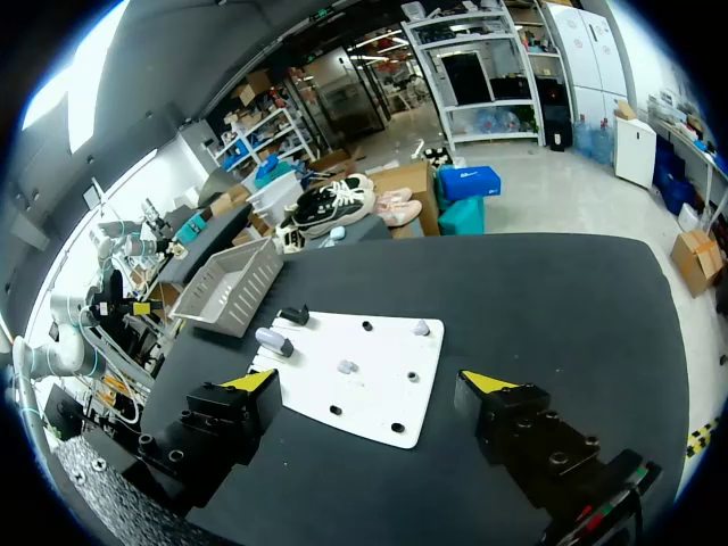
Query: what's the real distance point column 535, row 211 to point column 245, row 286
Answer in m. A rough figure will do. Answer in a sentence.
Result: It's about 1.8 m.
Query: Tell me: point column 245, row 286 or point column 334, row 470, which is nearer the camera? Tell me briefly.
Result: Point column 334, row 470.
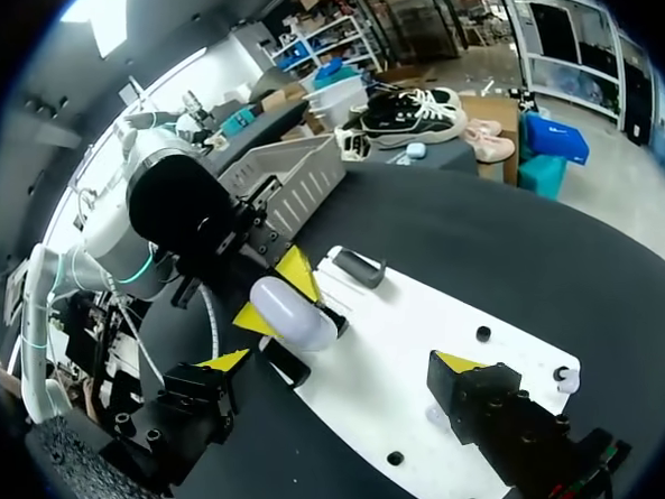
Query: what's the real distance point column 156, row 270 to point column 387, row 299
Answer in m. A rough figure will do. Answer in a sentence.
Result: It's about 0.3 m.
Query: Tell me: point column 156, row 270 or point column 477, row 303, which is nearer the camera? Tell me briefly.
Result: Point column 477, row 303.
